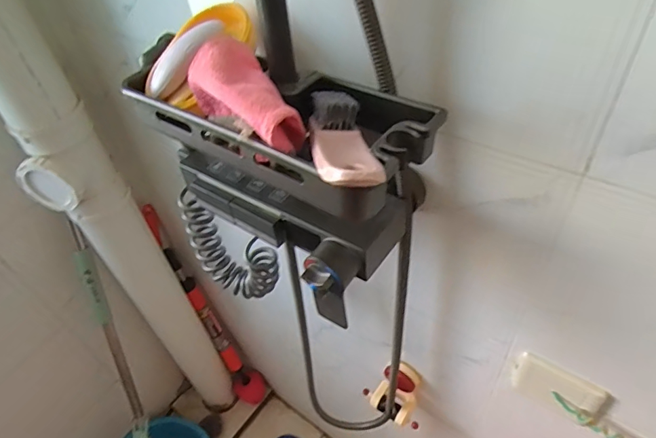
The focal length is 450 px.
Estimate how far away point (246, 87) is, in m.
0.33
